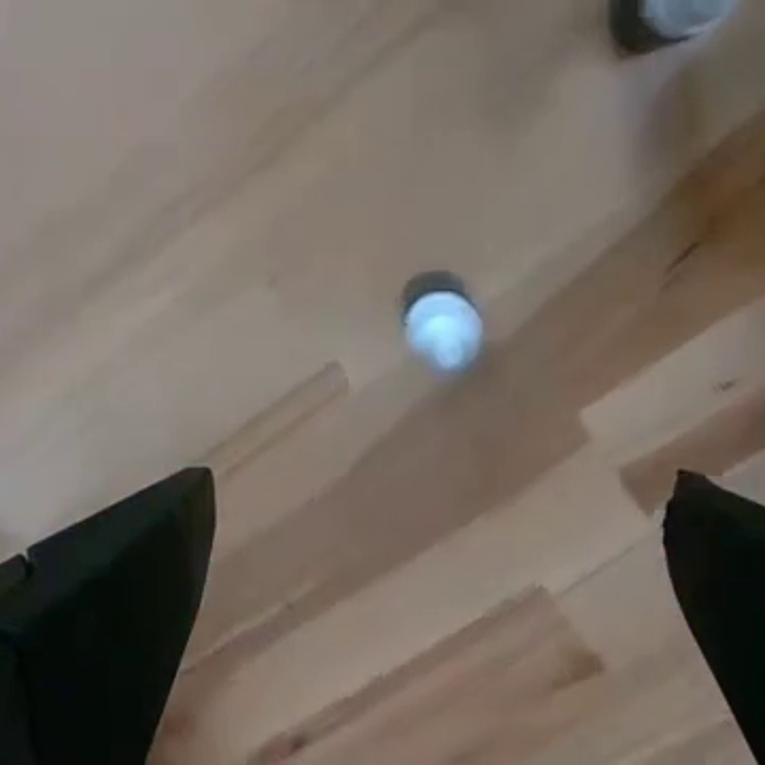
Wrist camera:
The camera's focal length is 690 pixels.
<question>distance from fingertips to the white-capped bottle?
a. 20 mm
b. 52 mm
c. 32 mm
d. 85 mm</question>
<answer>b.</answer>
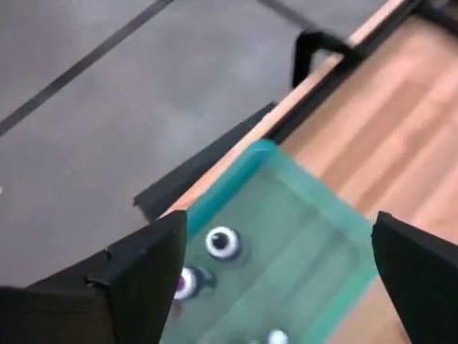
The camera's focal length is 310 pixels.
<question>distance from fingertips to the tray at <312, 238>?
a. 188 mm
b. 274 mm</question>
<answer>b.</answer>
